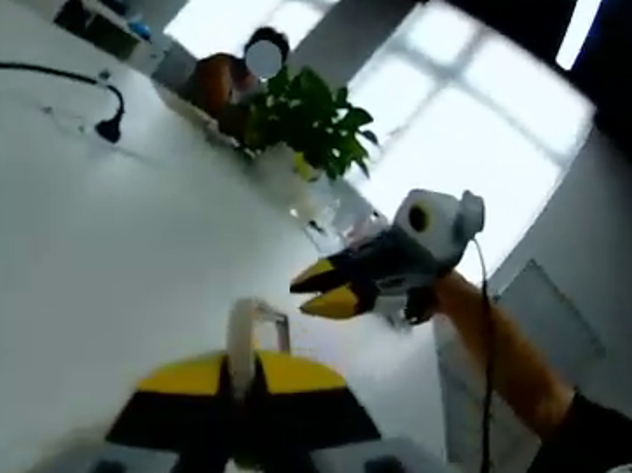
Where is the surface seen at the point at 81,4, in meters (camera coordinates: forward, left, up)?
(1.926, 1.730, 1.763)

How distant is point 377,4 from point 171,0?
7.977 feet

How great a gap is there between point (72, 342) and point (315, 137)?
812 mm

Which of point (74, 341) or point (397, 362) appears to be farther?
point (397, 362)

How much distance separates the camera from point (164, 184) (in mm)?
468

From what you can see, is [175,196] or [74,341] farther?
[175,196]

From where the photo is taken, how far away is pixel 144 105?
73.9 cm

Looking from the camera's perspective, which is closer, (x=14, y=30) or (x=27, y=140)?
(x=27, y=140)

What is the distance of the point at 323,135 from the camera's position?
2.952ft

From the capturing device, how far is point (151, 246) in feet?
1.03

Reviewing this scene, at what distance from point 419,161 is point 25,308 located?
8.486 feet

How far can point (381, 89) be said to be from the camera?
2620mm

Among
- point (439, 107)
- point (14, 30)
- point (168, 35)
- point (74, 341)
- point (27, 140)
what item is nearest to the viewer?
point (74, 341)

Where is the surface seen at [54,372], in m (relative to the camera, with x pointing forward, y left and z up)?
(0.139, 0.124, -0.074)

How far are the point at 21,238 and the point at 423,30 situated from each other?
3081mm

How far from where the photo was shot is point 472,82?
241.7 cm

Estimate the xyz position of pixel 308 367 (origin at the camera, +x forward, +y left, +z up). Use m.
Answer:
(0.102, 0.001, -0.038)

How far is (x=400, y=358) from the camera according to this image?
0.69 meters

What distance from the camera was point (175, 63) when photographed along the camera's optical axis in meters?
2.66

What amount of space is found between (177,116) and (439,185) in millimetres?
1970

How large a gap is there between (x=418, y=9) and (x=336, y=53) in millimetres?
839

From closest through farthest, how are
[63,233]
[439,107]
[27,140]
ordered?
[63,233] → [27,140] → [439,107]

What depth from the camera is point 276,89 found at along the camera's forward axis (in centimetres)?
94.0
